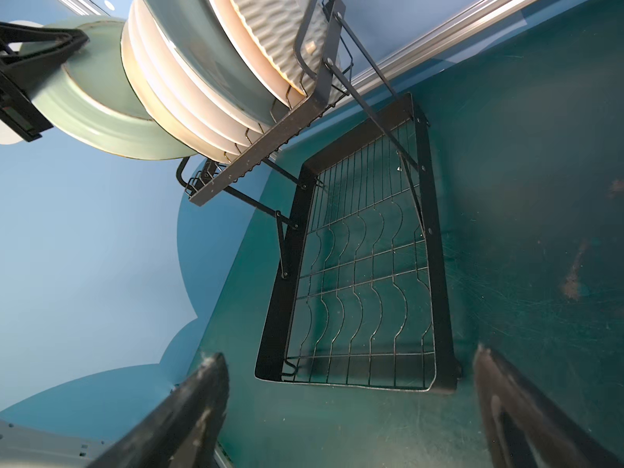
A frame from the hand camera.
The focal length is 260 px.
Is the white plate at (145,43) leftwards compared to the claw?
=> Yes.
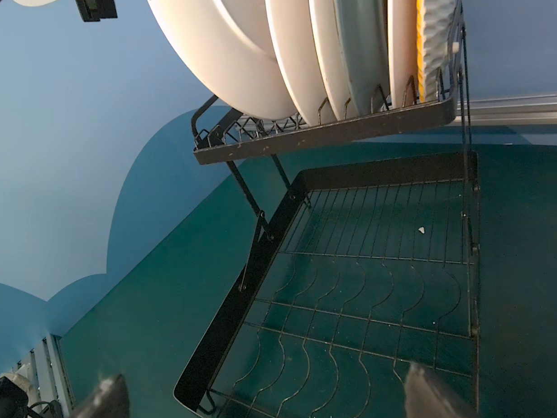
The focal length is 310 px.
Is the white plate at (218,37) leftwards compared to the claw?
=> Yes.
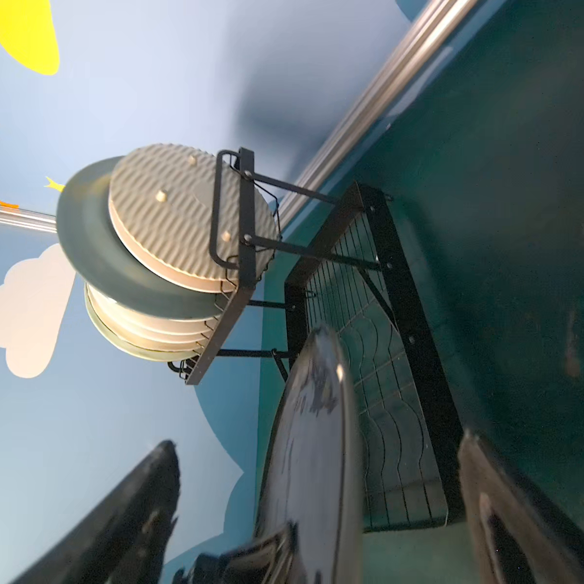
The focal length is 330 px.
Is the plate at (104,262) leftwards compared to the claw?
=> Yes.
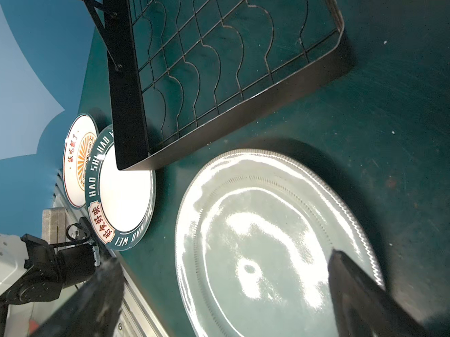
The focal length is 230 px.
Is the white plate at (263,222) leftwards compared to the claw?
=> No.
